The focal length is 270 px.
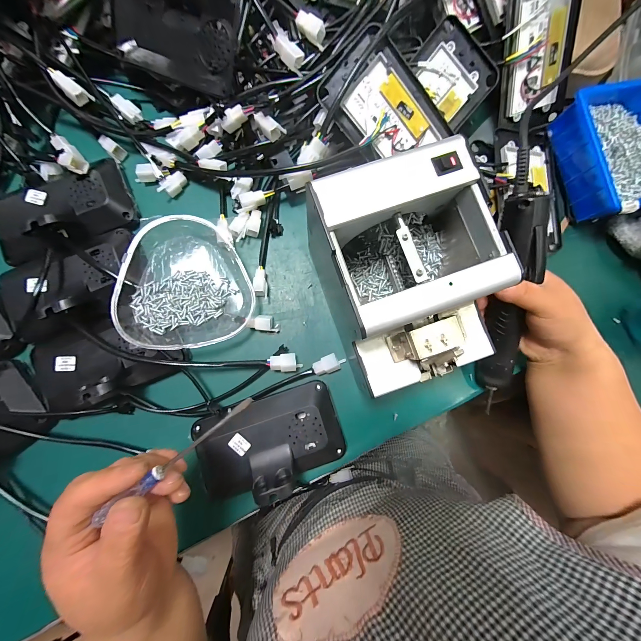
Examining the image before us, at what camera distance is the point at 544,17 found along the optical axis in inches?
11.75

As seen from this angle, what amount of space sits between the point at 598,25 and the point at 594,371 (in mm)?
448

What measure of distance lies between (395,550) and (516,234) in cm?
30.6

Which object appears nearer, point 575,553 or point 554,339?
point 575,553

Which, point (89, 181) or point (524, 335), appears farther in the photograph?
point (89, 181)

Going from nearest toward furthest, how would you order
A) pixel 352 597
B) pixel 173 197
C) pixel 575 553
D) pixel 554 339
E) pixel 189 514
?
1. pixel 575 553
2. pixel 352 597
3. pixel 554 339
4. pixel 189 514
5. pixel 173 197

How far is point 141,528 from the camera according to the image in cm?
16.7

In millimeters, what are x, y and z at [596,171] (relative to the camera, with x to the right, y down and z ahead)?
(319, -172, 311)

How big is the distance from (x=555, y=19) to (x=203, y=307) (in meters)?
0.511

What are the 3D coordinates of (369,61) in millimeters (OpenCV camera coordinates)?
(52, -271, 282)

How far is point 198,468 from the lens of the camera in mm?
301

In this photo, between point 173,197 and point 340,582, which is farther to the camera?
point 173,197

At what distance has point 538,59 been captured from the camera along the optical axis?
0.316 meters

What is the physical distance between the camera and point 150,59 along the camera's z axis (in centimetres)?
32.0

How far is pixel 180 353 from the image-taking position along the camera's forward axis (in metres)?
0.311

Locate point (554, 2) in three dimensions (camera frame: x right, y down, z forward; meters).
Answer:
(0.254, -0.346, 0.293)

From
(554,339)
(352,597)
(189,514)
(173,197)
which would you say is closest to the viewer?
(352,597)

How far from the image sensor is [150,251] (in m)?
0.307

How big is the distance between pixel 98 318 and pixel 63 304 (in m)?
0.034

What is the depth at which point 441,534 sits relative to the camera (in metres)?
0.234

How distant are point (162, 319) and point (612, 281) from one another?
0.563m

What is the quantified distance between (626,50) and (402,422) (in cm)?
53.4

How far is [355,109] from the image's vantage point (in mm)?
296
